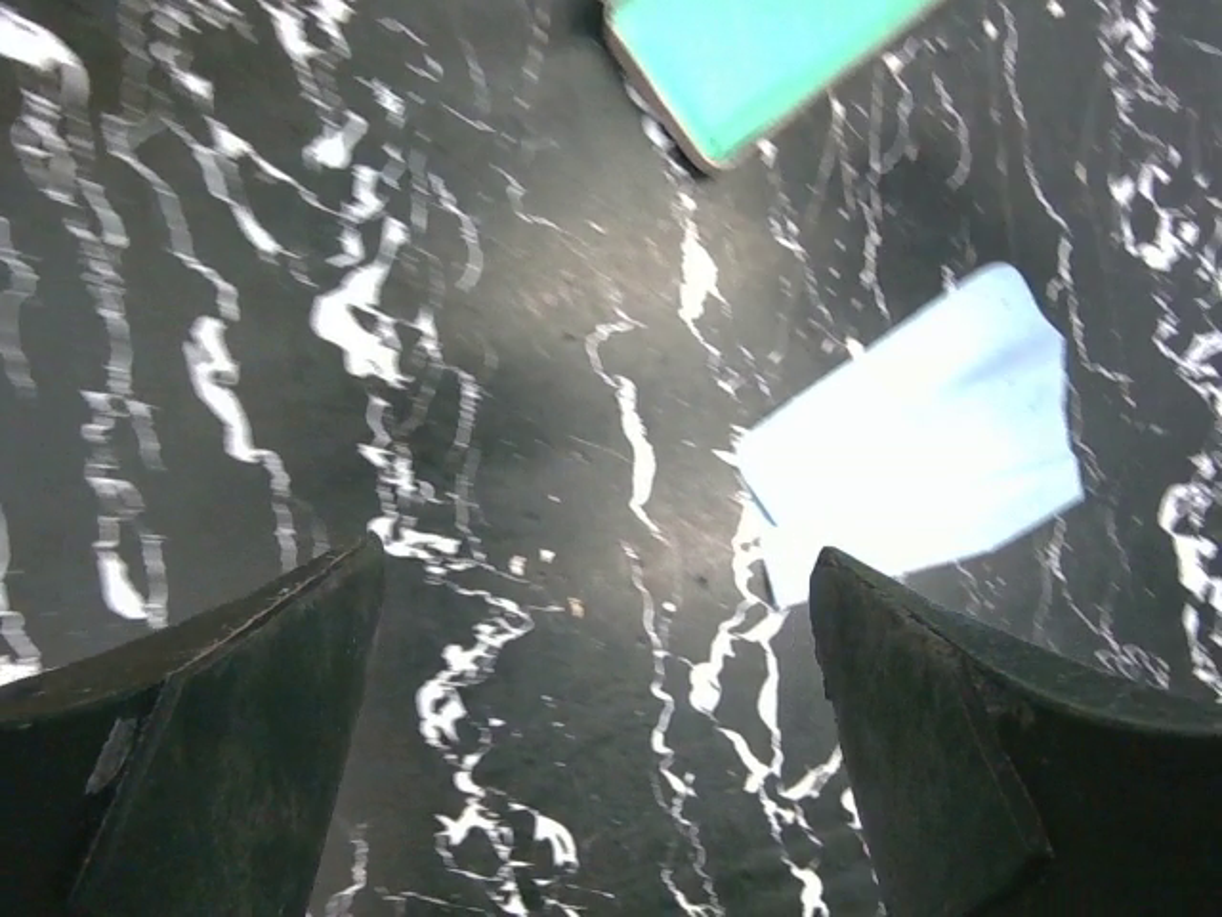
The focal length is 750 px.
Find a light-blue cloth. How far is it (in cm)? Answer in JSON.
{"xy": [923, 457], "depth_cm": 30.0}
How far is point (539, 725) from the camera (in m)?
0.301
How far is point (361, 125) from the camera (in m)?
0.260
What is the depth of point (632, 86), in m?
0.266
